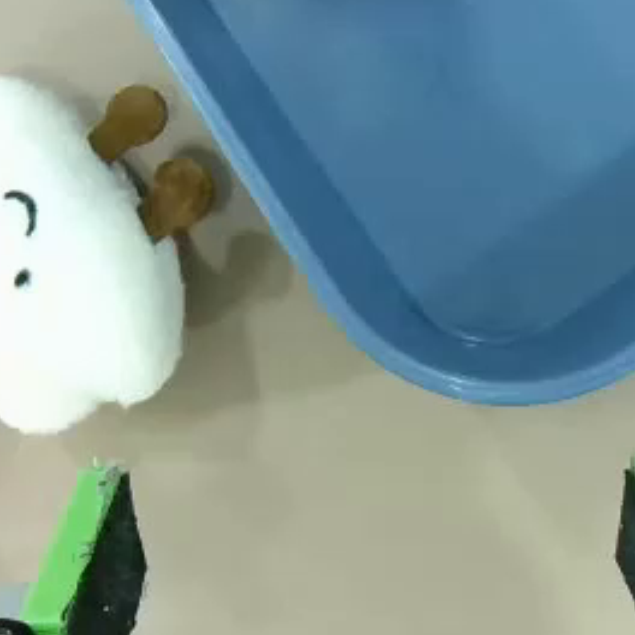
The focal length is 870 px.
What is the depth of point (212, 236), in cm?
25.1
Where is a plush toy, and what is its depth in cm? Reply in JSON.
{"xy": [56, 270], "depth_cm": 20.8}
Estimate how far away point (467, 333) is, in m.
0.236
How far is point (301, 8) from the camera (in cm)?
25.1
